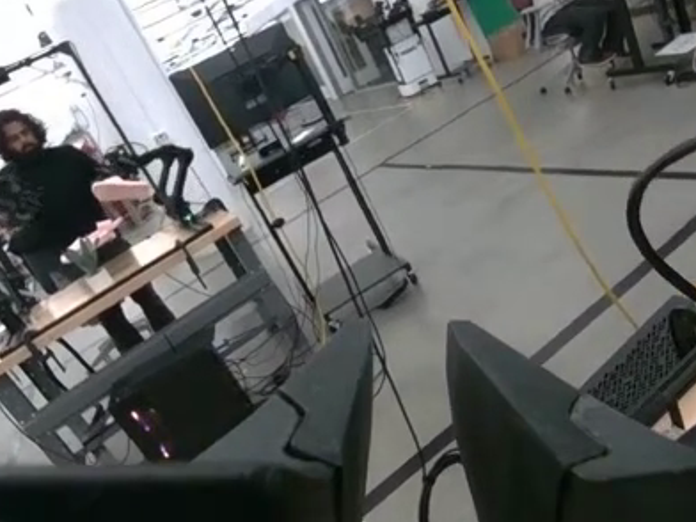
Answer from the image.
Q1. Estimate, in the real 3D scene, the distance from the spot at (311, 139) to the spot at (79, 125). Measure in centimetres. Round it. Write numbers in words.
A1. one hundred thirty-four centimetres

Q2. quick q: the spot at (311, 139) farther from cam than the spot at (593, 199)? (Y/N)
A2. N

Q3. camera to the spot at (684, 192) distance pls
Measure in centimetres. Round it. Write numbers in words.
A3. two hundred seventy-eight centimetres

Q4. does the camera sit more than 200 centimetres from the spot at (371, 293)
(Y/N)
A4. Y

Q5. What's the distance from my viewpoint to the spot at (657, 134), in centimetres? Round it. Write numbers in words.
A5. three hundred forty-seven centimetres

